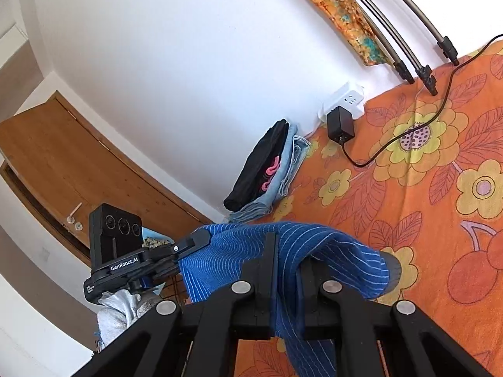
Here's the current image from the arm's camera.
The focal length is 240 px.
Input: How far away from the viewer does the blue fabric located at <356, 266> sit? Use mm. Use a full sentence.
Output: The blue fabric located at <356, 266> has a depth from the camera of 115 millimeters.
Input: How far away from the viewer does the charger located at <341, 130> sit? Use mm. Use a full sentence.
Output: The charger located at <341, 130> has a depth from the camera of 431 millimeters.
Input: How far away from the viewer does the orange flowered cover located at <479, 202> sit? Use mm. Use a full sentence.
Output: The orange flowered cover located at <479, 202> has a depth from the camera of 170 millimeters.
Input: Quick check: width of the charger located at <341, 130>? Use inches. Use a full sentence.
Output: The charger located at <341, 130> has a width of 2.1 inches.
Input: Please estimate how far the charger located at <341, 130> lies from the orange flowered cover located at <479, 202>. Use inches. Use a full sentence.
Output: As the crow flies, the charger located at <341, 130> to the orange flowered cover located at <479, 202> is 11.6 inches.
